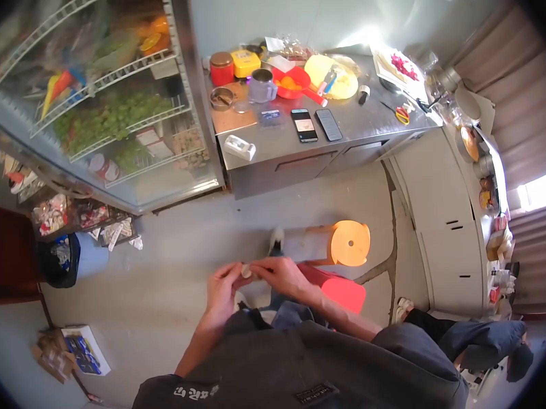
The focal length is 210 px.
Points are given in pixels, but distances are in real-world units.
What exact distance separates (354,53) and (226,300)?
1.406 metres

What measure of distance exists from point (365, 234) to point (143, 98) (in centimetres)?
124.9

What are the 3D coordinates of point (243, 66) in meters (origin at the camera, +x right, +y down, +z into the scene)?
(-0.125, -0.602, 0.764)

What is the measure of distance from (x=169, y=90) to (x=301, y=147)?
1161 millimetres

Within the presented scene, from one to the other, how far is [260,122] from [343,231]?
71.9 centimetres

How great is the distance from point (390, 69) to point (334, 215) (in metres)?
1.189

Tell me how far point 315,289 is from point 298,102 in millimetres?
818

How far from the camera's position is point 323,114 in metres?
0.843

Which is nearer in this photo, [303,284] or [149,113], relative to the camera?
[303,284]

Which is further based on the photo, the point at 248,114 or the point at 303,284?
the point at 248,114

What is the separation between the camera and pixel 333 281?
103.6cm

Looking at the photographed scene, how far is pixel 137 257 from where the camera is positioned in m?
1.274

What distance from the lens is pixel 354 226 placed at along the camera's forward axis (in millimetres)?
1125

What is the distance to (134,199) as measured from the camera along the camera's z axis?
106.1 cm

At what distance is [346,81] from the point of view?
2.914ft

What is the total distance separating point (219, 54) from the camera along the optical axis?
0.684 meters

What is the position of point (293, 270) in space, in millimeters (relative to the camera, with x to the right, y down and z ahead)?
(44, 142, 435)

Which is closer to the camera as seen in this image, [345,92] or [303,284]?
[303,284]

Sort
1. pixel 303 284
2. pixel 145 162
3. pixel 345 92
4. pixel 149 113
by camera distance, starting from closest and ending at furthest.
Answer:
pixel 303 284 < pixel 149 113 < pixel 145 162 < pixel 345 92

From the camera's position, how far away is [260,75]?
0.712 m

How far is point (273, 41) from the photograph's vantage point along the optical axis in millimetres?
780

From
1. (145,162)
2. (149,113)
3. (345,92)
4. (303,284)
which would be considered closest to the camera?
(303,284)

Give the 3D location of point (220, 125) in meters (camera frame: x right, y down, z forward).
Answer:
(-0.206, -0.308, 0.765)
